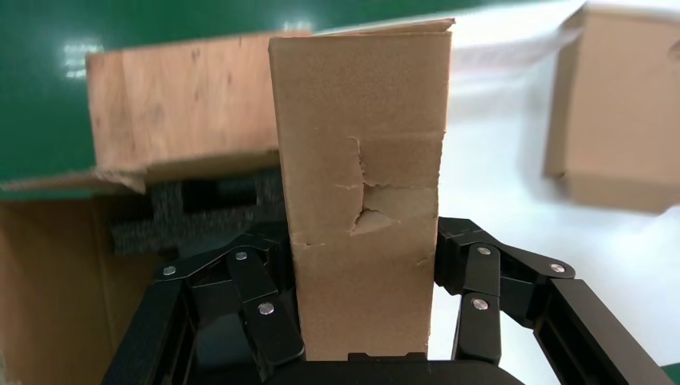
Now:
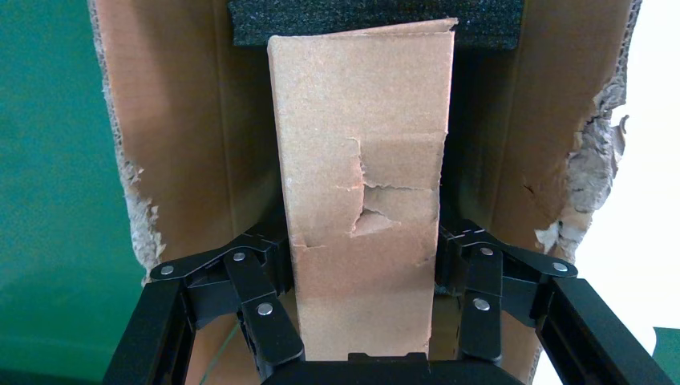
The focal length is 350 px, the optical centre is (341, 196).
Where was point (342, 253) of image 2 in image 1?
moved
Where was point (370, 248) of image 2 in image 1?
moved
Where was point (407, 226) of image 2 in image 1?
moved
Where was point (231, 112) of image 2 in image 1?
[114, 303]
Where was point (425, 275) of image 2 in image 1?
moved
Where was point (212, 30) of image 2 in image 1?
[92, 249]
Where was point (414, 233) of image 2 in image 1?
moved
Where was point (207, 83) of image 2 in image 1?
[88, 289]
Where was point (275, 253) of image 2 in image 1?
on the gripper
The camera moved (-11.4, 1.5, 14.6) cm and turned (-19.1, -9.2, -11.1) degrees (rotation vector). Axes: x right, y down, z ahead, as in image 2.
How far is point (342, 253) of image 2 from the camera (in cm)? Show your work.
Match in image 1: it moved, so can't triangulate
Estimated depth ≈ 13.2 cm
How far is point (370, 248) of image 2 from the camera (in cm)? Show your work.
Match in image 1: it moved, so can't triangulate
Estimated depth ≈ 13.1 cm
